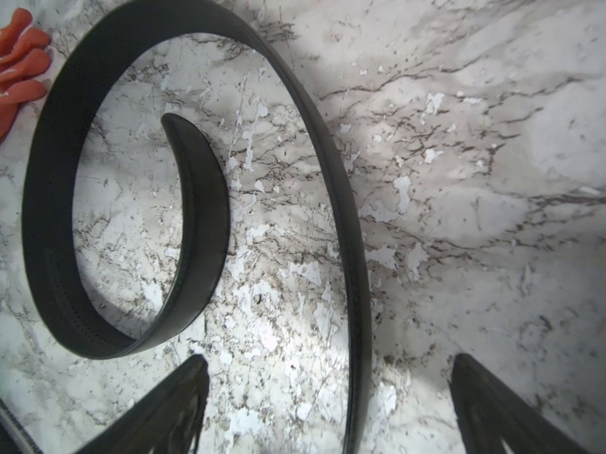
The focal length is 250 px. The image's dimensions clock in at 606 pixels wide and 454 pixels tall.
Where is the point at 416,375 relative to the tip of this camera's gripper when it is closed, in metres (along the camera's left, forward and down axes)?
(-0.048, 0.026, 0.018)

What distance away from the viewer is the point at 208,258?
0.549ft

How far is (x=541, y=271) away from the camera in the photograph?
102 millimetres

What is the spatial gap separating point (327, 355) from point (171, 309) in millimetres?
96

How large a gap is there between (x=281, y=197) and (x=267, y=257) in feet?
0.121

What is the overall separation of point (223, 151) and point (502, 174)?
171 millimetres

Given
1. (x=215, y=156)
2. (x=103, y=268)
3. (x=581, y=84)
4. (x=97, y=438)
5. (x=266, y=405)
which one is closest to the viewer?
(x=97, y=438)

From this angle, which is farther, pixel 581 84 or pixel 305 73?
pixel 305 73

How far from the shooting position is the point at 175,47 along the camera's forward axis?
0.724ft

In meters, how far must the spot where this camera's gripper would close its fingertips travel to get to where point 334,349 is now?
0.049

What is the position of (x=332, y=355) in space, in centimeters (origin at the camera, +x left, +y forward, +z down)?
(-1.7, 14.2, 6.7)

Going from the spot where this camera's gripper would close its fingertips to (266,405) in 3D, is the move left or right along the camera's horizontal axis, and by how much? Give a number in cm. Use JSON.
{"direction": "left", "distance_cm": 3.0}

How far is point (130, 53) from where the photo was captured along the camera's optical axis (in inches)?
9.36

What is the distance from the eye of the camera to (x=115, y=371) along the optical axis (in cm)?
22.6

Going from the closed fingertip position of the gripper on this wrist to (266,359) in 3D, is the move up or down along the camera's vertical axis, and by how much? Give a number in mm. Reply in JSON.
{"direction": "down", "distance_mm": 27}

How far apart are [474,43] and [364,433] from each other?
19.3 centimetres

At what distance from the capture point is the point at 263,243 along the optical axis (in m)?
0.168

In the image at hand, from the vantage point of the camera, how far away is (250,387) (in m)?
0.165

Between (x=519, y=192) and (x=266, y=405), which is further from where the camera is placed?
(x=266, y=405)

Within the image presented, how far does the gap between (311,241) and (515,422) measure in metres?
0.110

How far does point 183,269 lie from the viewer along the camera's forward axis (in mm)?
153

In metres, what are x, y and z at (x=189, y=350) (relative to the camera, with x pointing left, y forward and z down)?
(0.080, 0.190, 0.082)

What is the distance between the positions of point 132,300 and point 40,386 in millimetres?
162

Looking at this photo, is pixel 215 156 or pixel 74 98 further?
pixel 74 98

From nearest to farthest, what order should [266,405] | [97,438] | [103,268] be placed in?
[97,438], [266,405], [103,268]

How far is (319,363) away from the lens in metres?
0.145

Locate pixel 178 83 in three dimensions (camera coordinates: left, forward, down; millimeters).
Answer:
(101, 216, -110)
